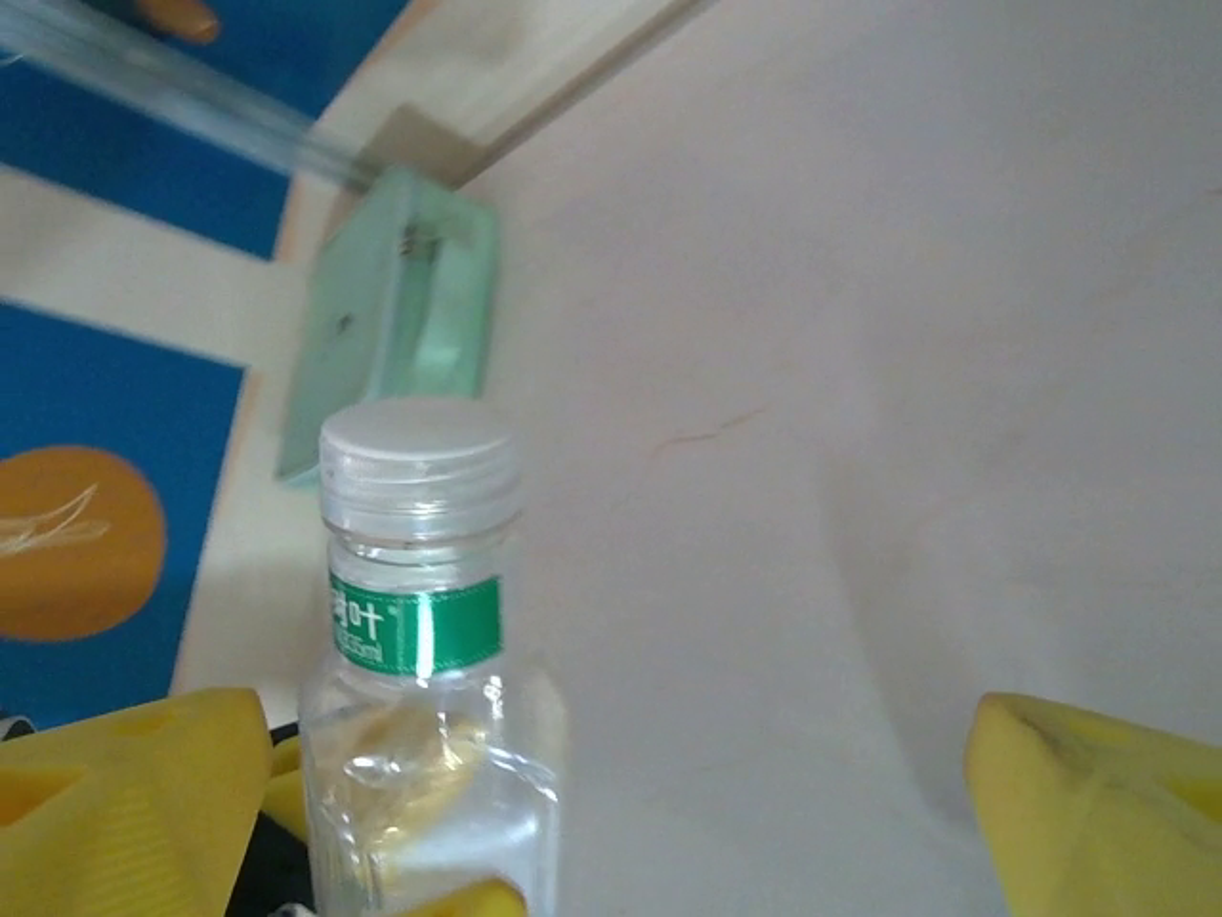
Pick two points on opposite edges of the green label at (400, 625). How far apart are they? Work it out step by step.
True size ≈ 3.2 cm
Edge pixels: (335, 624), (500, 628)
Size in the image = √((500 − 335)² + (628 − 624)²) = 165 px
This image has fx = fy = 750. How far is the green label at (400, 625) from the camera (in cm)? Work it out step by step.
Distance from the camera = focal length × true size / size in the image = 750 × 3.2 / 165 = 14.5 cm
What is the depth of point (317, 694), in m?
0.160
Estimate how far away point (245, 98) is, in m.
0.703
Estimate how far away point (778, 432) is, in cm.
35.4
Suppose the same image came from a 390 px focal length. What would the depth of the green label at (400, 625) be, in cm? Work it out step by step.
Distance from the camera = focal length × true size / size in the image = 390 × 3.2 / 165 = 7.6 cm
